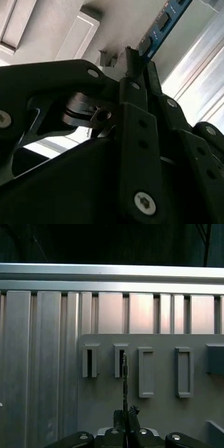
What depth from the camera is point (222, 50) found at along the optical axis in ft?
0.74

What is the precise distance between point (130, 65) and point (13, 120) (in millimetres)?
83

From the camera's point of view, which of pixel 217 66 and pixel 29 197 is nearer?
pixel 29 197

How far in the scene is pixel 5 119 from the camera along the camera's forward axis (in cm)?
7.8

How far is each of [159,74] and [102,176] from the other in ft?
0.56

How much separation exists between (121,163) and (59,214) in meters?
0.02

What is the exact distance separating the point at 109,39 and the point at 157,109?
4.37 inches

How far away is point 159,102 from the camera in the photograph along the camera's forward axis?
0.419ft

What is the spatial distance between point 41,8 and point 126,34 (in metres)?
0.07

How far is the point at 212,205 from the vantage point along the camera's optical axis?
7.6 cm

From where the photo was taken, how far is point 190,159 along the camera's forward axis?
0.297ft

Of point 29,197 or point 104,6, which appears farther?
point 104,6

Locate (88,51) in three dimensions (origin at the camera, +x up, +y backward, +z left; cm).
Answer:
(4.9, -22.3, 1.9)

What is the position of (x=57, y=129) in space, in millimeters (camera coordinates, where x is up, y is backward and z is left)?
(-7, -111, 22)

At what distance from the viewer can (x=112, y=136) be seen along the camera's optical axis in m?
0.10

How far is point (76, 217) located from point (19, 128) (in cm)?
2.9

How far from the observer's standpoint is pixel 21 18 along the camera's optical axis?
0.20m

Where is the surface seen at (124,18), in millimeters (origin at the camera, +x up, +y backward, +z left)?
(72, -207, -9)

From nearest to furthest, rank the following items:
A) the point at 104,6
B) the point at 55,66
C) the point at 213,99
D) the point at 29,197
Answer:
the point at 29,197 < the point at 55,66 < the point at 104,6 < the point at 213,99

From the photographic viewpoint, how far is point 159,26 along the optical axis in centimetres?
15.6

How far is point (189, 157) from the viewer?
91 millimetres

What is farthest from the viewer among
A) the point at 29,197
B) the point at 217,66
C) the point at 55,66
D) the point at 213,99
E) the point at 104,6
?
the point at 213,99

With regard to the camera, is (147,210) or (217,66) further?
(217,66)
